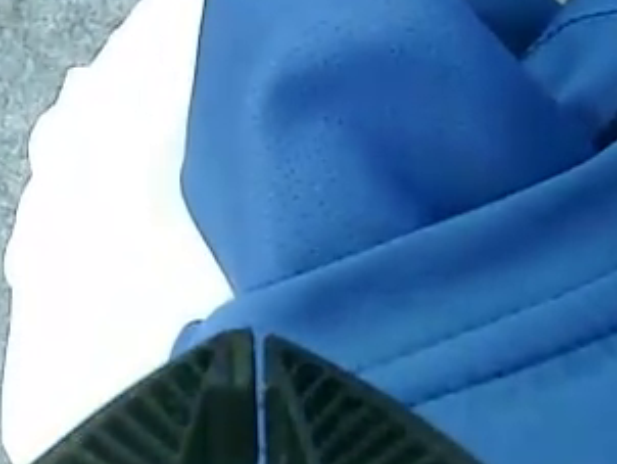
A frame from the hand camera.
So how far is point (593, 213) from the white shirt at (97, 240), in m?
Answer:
approx. 0.086 m
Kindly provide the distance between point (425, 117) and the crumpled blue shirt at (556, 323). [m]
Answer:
approx. 0.035 m
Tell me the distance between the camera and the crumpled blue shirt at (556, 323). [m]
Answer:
approx. 0.133 m
